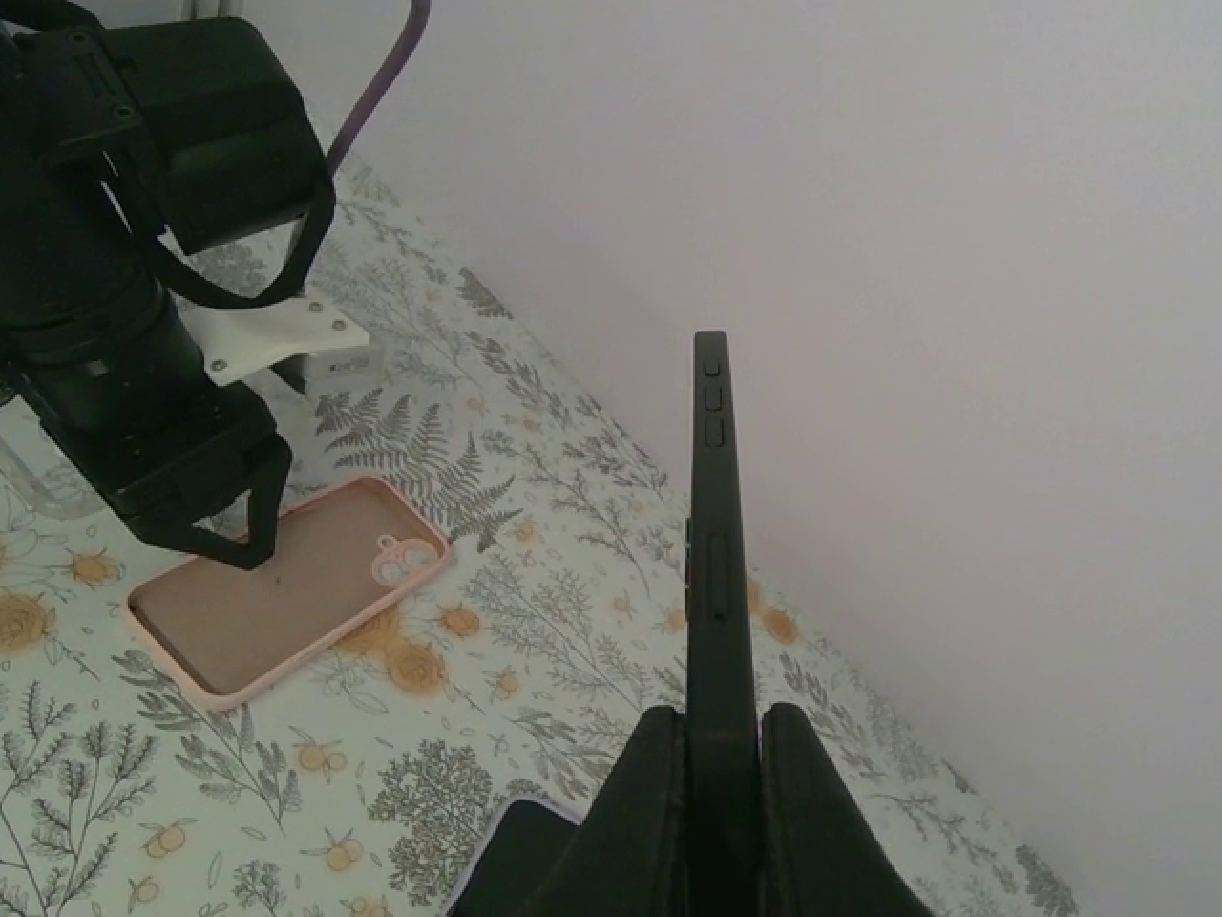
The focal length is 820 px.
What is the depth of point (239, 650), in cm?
39.0
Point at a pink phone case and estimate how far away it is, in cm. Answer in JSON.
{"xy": [233, 625], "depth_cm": 39.6}
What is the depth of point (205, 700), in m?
0.37
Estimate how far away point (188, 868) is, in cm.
33.2
